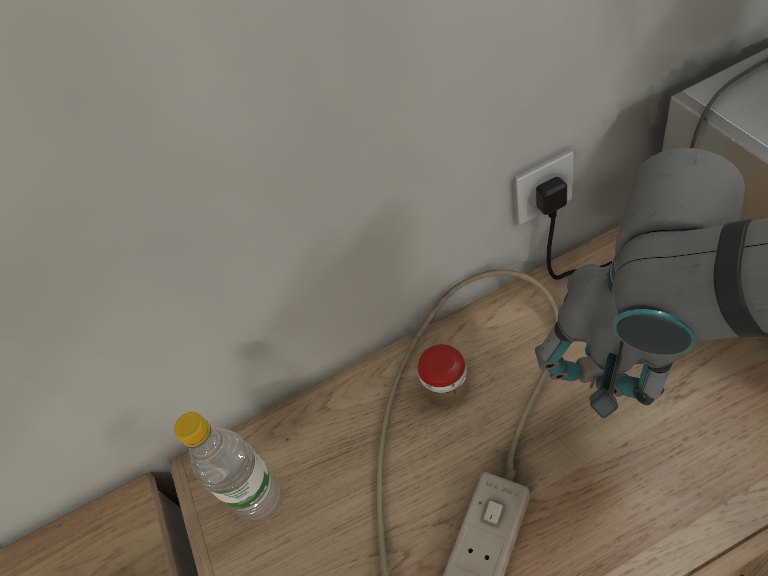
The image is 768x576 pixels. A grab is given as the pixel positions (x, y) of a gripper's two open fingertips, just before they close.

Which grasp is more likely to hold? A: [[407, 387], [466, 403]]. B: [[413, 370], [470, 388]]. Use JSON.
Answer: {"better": "B", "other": "slips"}

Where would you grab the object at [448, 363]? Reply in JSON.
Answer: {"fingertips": [[412, 382], [474, 367]]}

